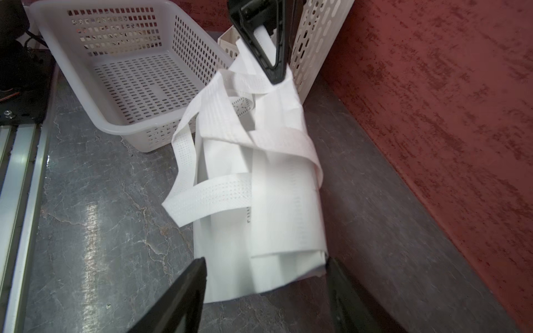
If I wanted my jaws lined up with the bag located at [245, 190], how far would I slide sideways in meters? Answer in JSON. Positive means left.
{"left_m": 0.013}
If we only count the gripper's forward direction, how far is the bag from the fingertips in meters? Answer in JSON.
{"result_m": 0.044}
